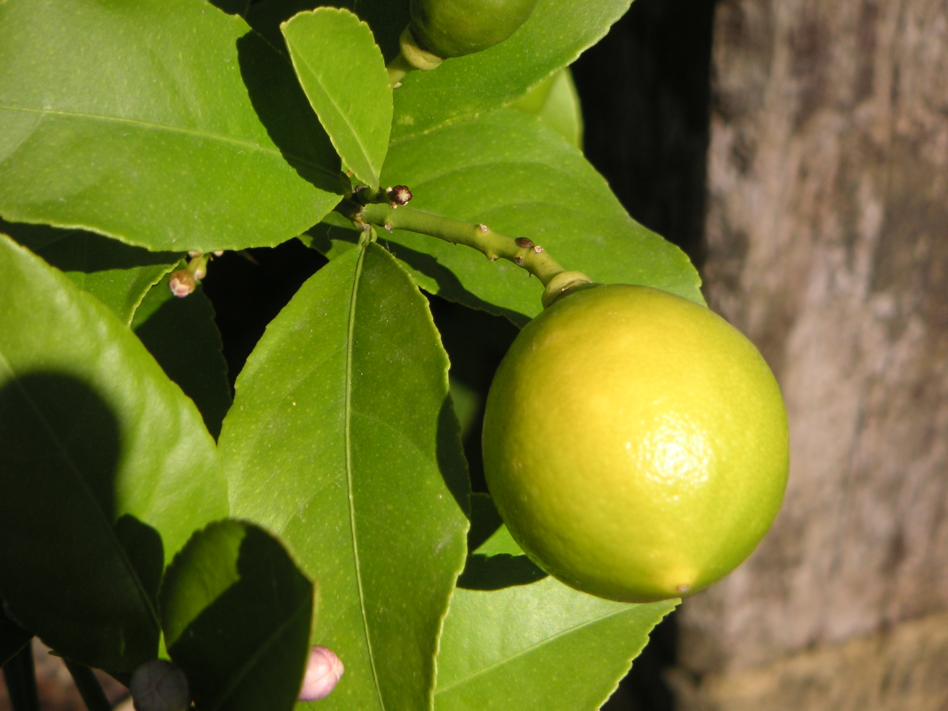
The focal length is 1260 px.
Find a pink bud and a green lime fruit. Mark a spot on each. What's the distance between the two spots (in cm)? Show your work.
Pink bud: at (321, 674), depth: about 24.6 cm
Green lime fruit: at (636, 444), depth: about 23.5 cm
Offset across the image: about 7.6 cm
Depth offset = 24.6 - 23.5 = 1.1 cm
Total distance = sqrt(offset across the image^2 + depth offset^2) = sqrt(7.6^2 + 1.1^2) = 7.7 cm
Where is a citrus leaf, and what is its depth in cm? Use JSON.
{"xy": [516, 206], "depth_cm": 31.3}
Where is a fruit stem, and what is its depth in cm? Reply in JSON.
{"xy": [466, 236], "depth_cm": 27.6}
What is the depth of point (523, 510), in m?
0.24
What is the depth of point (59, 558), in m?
0.25
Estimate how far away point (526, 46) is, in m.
0.29
